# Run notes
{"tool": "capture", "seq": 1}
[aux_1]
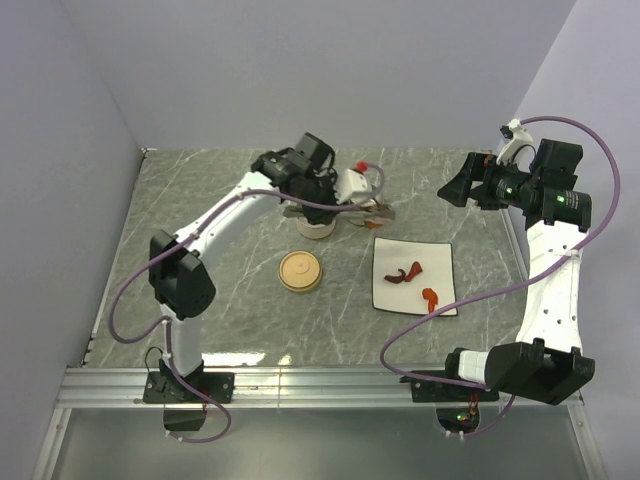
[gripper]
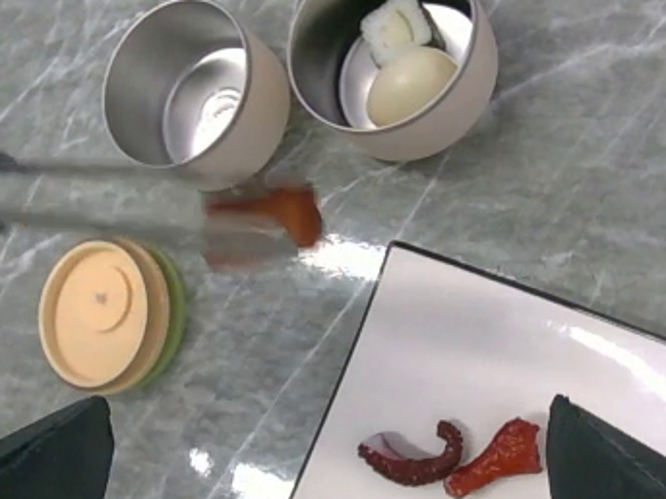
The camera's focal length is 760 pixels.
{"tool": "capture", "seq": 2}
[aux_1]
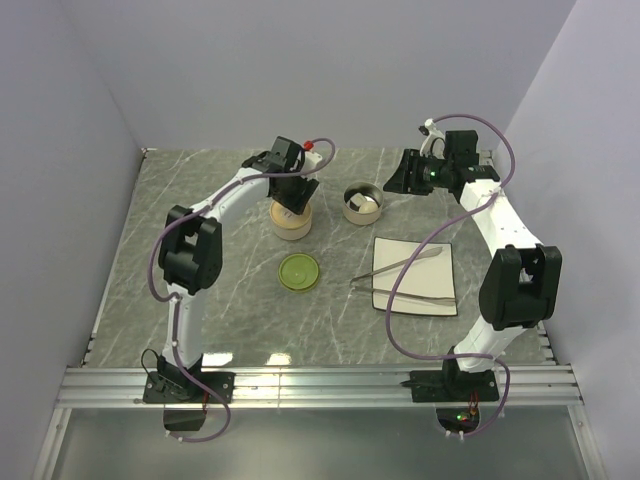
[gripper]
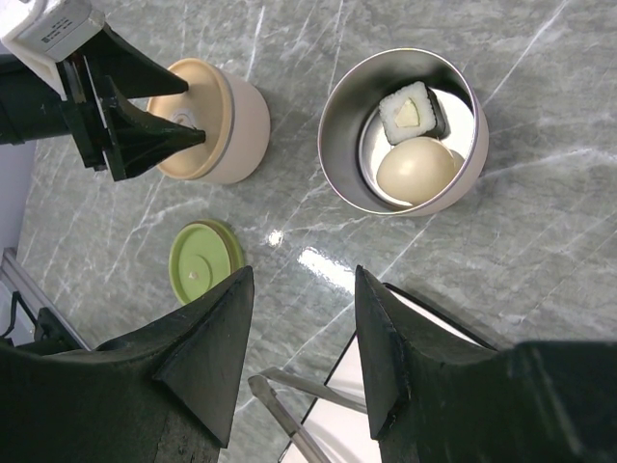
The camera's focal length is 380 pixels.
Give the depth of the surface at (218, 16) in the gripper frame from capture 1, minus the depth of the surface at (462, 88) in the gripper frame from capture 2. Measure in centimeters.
24.4 cm.
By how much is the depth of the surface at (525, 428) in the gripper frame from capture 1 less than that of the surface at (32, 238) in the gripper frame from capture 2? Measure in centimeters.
30.1 cm.
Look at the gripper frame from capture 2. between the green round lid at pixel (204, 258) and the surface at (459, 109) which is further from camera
The green round lid at pixel (204, 258).
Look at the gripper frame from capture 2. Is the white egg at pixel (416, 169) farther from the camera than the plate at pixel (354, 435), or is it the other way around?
The plate.
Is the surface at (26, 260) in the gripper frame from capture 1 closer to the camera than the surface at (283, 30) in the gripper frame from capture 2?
Nope.
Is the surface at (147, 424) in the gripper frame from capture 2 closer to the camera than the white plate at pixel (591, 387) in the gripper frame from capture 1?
Yep.
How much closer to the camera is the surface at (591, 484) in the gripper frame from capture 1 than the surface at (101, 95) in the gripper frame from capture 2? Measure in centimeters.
11.8 cm.
